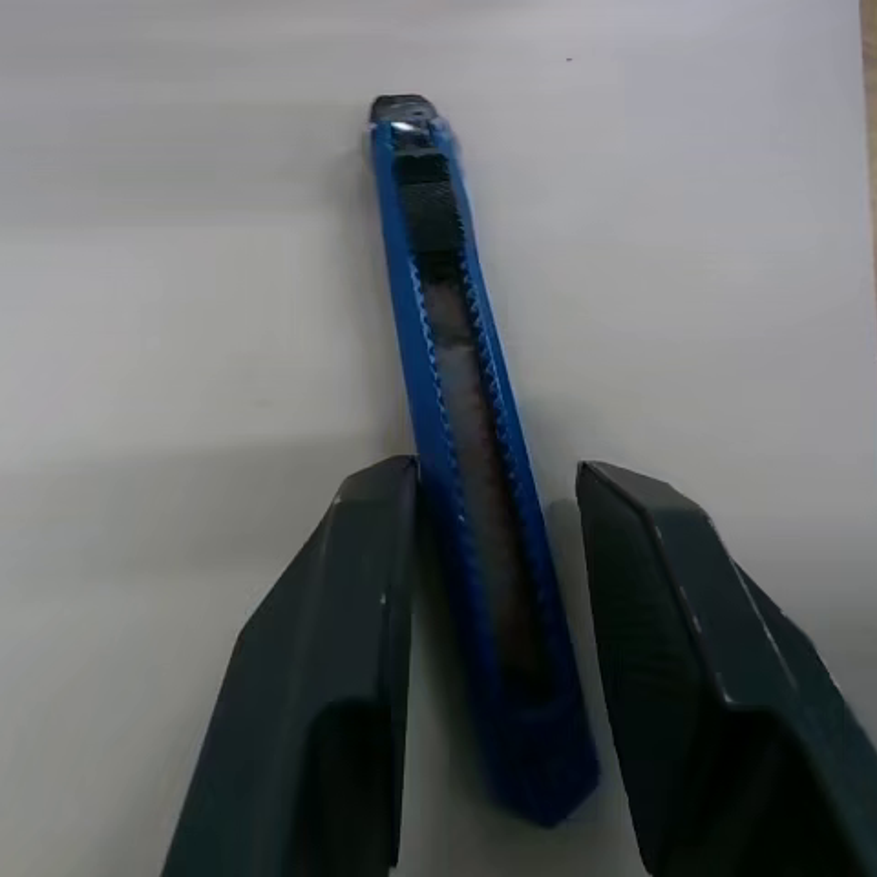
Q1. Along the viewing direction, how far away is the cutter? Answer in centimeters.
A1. 10.8 cm.

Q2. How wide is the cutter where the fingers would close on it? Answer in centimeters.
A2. 1.5 cm.

